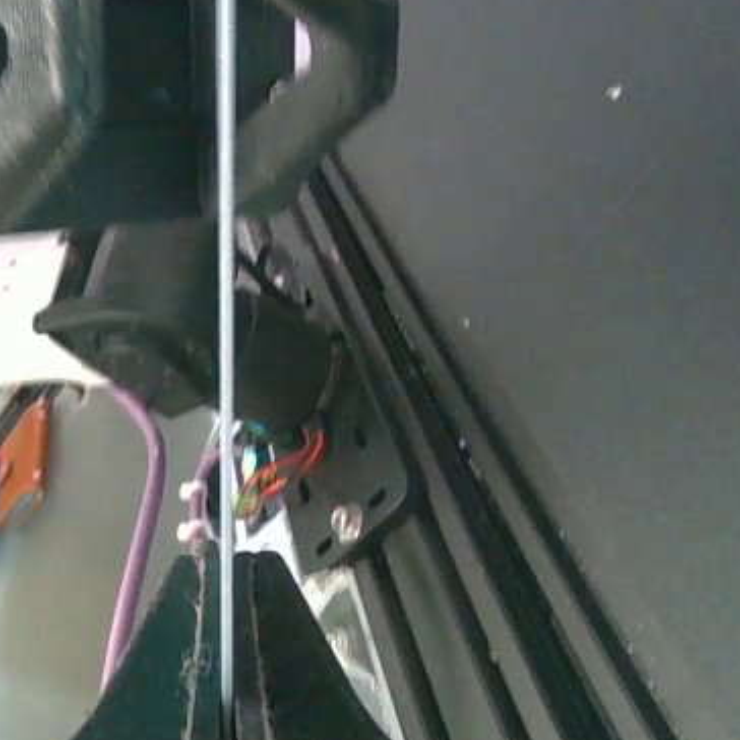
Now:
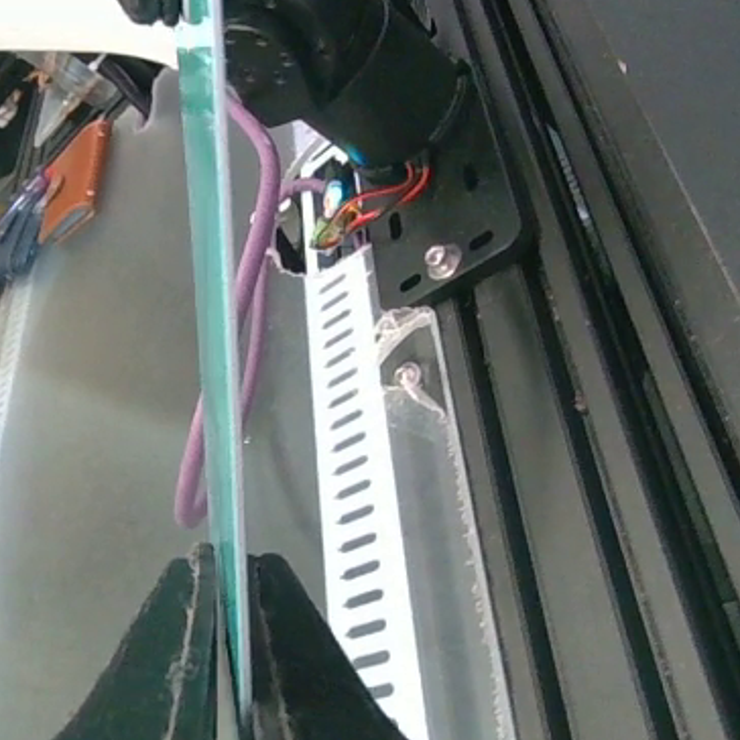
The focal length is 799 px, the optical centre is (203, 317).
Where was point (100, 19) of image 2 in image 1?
[4, 344]
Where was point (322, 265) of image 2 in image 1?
[248, 533]
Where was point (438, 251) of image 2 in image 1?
[341, 512]
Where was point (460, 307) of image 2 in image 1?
[374, 566]
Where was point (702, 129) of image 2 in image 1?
[541, 371]
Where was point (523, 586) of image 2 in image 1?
out of view
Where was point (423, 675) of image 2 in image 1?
out of view
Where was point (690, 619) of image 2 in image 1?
out of view
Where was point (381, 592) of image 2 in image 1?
out of view
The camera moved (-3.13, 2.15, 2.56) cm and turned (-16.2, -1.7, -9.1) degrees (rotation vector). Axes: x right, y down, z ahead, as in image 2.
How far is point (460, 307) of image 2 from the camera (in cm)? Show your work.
Same point in image 1: (374, 566)
Lens distortion: small
Without the rotation = (374, 566) rotated by (16.2, 1.7, 9.1) degrees = (368, 358)
Parallax in x = 368 - 460 = -92 px
Pixels from centre = 368 - 203 = 165 px
Depth = (focal length × move right - pixels from centre × move ahead) / parallax = (799 × (-3.13) - 165 × 2.56) / (-92) = (-2500.87 - 422.4) / (-92) = -2923.27 / (-92) = 31.8 cm
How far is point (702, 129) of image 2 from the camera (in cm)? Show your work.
Same point in image 1: (541, 371)
Lens distortion: too large to triangulate
Estimated depth ≈ 27.2 cm
